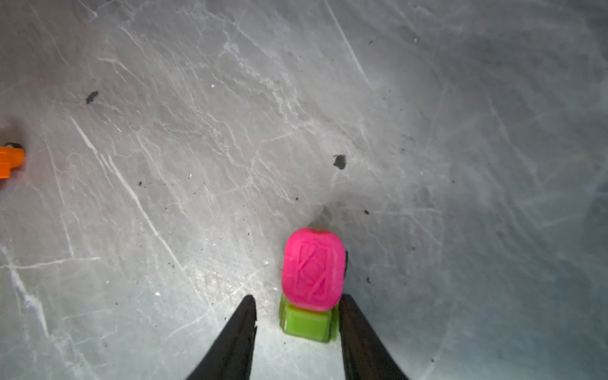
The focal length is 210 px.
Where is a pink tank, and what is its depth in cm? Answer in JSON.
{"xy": [315, 256], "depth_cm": 8.4}
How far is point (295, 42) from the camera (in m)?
0.121
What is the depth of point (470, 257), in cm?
10.5
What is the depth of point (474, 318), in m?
0.103
